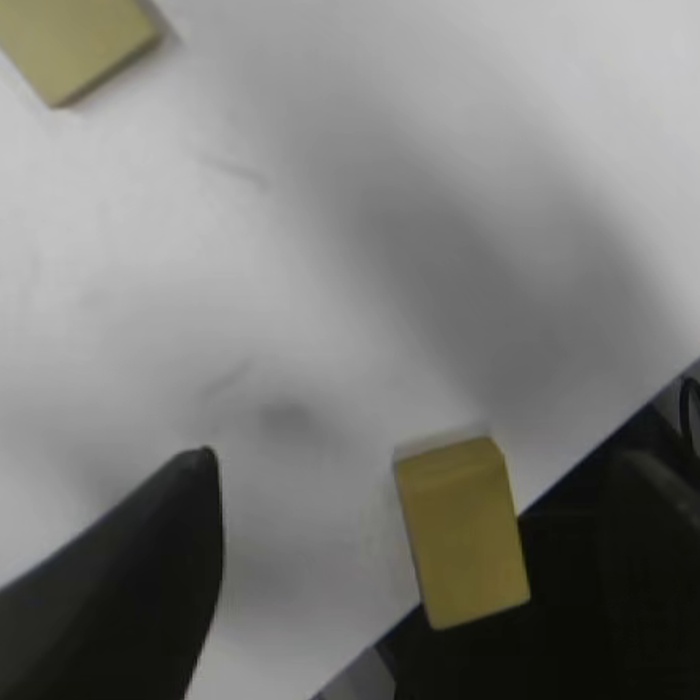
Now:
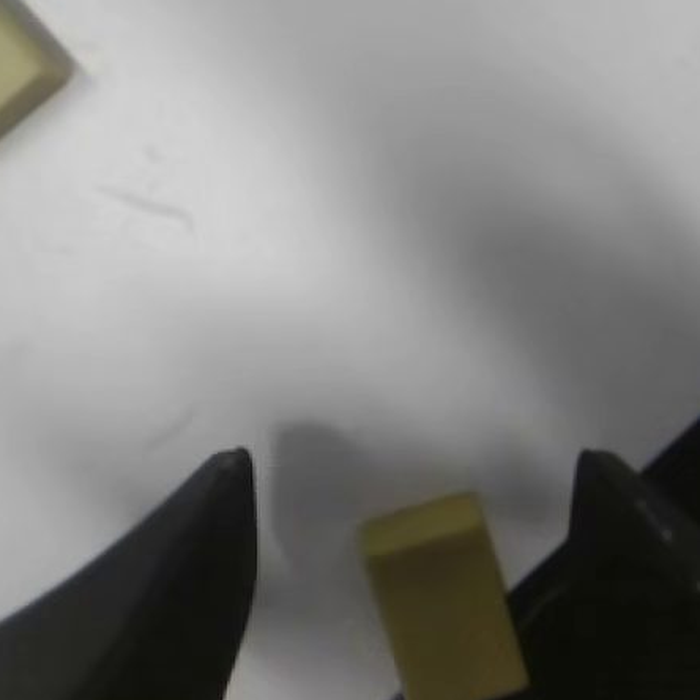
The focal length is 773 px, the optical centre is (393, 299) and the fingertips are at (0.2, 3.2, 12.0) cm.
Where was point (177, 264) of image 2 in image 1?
[248, 220]
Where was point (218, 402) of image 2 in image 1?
[275, 353]
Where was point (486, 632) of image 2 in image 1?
[499, 553]
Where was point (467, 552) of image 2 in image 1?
[488, 486]
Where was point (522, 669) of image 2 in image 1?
[526, 585]
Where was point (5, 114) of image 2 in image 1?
[111, 71]
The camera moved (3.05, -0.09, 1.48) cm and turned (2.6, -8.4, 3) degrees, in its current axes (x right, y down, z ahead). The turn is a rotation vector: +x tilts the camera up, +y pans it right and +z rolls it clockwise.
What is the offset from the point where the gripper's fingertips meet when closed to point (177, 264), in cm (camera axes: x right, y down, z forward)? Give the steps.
Match in image 1: (248, 220)
Lens distortion: small
Corrected for the turn = (248, 220) rotated by (-2.6, 8.4, -3) degrees = (360, 261)
Disparity in x = 360 - 177 = 183 px
Pixels from centre = 360 - 393 = -33 px
Depth = (focal length * move right - pixels from centre * move ahead) / disparity = (773 * 3.05 - (-33) * 1.48) / 183 = (2357.65 - (-48.84)) / 183 = 2406.49 / 183 = 13.2 cm
Right of the camera = (x - centre x) * depth / focal length = (177 - 393) * 13.2 / 773 = -3.7 cm
Down from the camera = (y - centre y) * depth / focal length = (264 - 299) * 13.2 / 773 = -0.6 cm
Offset = (right, down, depth) - fingertips = (-3.7, -0.6, 13.2) - (0.2, 3.2, 12.0) = (-3.9, -3.8, 1.2) cm
If I closed now, would that point be between the fingertips? no
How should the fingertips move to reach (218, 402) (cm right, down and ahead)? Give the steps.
Match in image 1: (275, 353)
Lens distortion: small
Corrected for the turn = (275, 353) rotated by (-2.6, 8.4, -3) degrees = (393, 391)
Disparity in x = 393 - 218 = 175 px
Pixels from centre = 393 - 393 = 0 px
Depth = (focal length * move right - pixels from centre * move ahead) / disparity = (773 * 3.05 - 0 * 1.48) / 175 = (2357.65 - 0) / 175 = 2357.65 / 175 = 13.5 cm
Right of the camera = (x - centre x) * depth / focal length = (218 - 393) * 13.5 / 773 = -3.1 cm
Down from the camera = (y - centre y) * depth / focal length = (402 - 299) * 13.5 / 773 = 1.8 cm
Offset = (right, down, depth) - fingertips = (-3.1, 1.8, 13.5) - (0.2, 3.2, 12.0) = (-3.3, -1.4, 1.5) cm
If I closed now, would that point be between the fingertips? no
